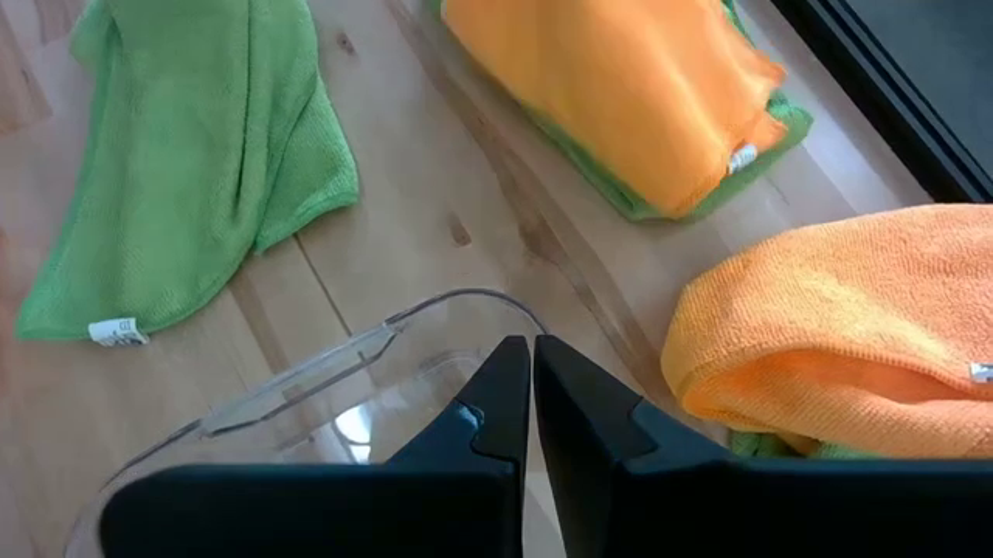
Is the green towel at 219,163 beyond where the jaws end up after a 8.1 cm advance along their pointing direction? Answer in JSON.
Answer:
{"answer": true}
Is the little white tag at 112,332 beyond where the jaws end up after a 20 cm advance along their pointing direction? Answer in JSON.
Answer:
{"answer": false}
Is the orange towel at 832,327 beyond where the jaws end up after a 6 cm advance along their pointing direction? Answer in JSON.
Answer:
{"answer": true}
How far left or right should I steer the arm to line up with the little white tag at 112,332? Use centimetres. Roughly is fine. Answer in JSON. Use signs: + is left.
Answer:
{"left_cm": 20}
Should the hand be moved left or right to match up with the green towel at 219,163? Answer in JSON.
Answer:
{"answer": "left"}
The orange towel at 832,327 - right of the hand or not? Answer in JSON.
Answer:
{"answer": true}
